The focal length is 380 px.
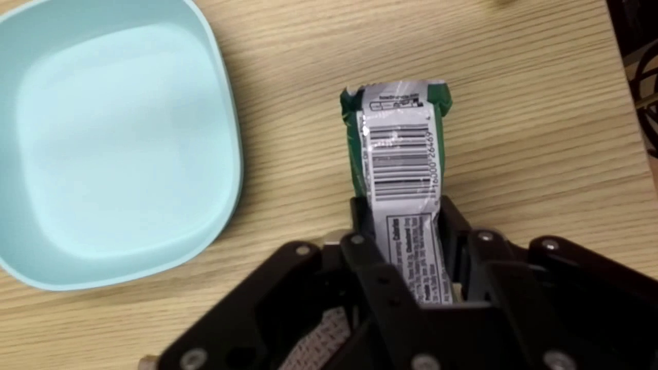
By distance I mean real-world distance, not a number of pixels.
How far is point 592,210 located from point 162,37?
0.30 meters

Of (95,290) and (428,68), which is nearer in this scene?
(428,68)

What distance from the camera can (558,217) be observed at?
0.731 feet

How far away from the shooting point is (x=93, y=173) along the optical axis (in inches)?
10.38

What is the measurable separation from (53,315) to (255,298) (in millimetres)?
257

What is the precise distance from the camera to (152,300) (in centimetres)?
25.8

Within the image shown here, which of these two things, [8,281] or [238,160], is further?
[8,281]

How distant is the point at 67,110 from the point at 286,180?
6.57 inches

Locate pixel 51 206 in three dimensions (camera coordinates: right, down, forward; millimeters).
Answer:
(-200, 18, 267)

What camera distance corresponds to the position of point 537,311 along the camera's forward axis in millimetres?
83

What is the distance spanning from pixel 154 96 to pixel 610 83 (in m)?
0.29

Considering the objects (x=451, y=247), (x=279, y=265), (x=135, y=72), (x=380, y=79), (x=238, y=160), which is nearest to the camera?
(x=279, y=265)

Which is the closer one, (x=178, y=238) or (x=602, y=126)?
(x=602, y=126)

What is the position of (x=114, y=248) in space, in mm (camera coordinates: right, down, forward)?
(-151, 47, 260)

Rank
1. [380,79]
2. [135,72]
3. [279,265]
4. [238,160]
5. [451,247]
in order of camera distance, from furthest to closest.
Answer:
[135,72] → [380,79] → [238,160] → [451,247] → [279,265]

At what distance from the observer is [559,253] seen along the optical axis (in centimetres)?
11.6

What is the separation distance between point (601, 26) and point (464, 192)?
0.414 ft

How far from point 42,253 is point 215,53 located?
0.598 ft

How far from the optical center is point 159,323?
0.26 m

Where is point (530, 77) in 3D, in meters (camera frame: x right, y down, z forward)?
(0.120, -0.062, 0.227)

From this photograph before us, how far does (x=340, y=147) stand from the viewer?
0.794 ft

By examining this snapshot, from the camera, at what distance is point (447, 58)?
0.768 feet

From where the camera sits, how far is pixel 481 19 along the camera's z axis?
23.2 centimetres
